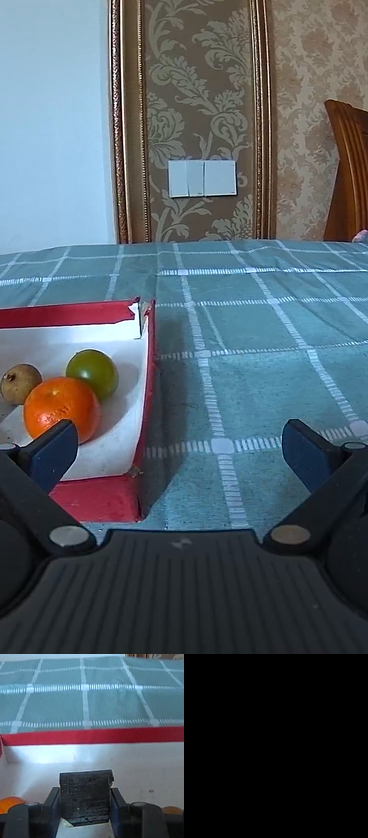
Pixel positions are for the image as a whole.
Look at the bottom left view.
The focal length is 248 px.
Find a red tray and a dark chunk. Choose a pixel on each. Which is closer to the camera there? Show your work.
Red tray: at (126, 735), depth ≈ 23.9 cm
Dark chunk: at (86, 788), depth ≈ 13.3 cm
Depths: 13.3 < 23.9
Closer to the camera: dark chunk
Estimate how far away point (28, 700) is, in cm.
36.7
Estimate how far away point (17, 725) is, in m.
0.308
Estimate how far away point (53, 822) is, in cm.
10.1
